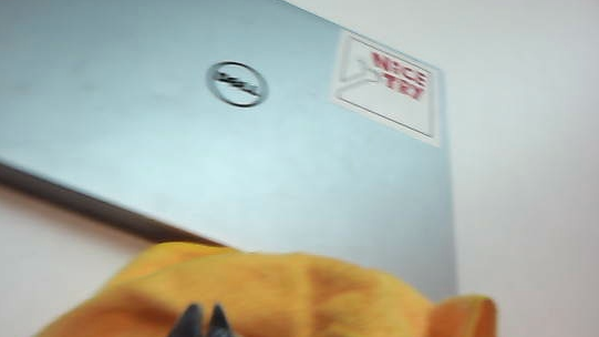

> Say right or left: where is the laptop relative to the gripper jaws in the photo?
Left.
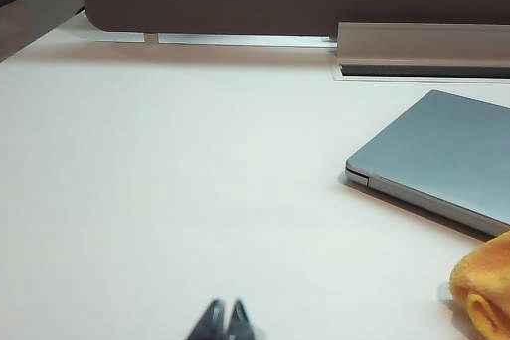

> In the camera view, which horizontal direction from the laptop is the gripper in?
Left.
